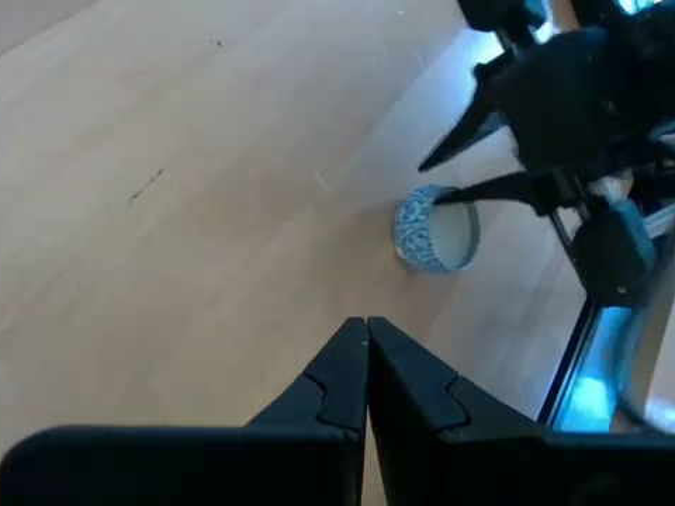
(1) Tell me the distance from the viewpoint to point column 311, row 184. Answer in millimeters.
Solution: 279 mm
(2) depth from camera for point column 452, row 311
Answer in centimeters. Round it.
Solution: 36 cm
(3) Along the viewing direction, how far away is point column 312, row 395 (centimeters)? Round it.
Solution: 7 cm
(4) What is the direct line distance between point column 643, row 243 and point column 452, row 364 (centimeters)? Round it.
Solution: 17 cm
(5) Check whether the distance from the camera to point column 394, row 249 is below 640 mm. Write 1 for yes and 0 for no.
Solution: 1
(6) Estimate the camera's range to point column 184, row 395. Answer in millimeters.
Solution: 225 mm
